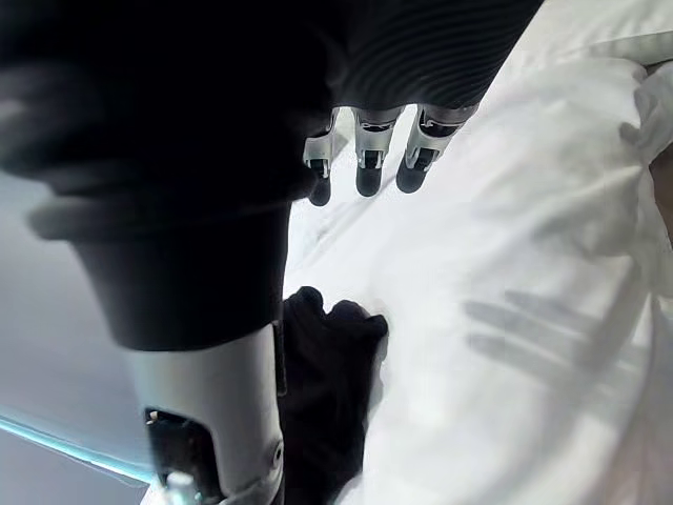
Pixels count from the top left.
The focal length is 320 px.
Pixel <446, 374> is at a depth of 173 mm.
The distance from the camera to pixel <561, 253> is 196 mm.
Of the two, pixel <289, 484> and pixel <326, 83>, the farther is pixel <289, 484>.
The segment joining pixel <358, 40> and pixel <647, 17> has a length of 356 mm.
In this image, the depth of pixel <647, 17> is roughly 250 mm.
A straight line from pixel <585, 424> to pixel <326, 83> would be 194 mm long.
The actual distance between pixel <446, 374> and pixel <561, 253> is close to 106 mm.
